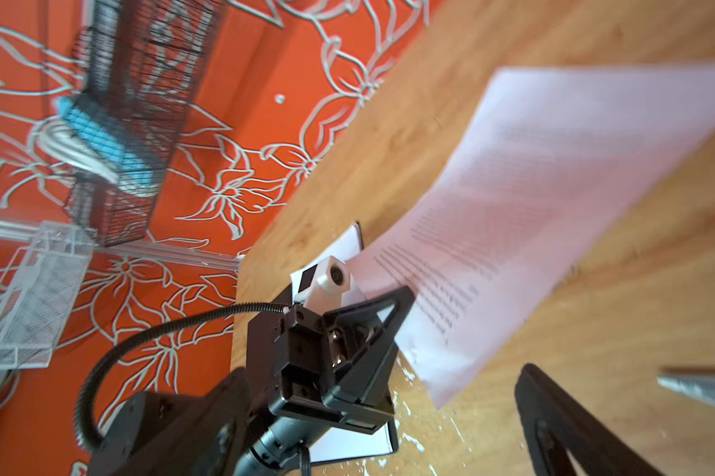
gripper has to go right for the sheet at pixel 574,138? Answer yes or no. yes
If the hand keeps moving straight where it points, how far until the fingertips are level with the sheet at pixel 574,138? 197 mm along the approach axis.
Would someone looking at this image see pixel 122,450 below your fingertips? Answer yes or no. Yes.
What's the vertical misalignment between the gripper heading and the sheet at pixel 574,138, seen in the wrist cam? Target offset 37 mm up.
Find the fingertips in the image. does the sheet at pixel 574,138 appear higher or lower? In the image, the sheet at pixel 574,138 appears higher than the fingertips.
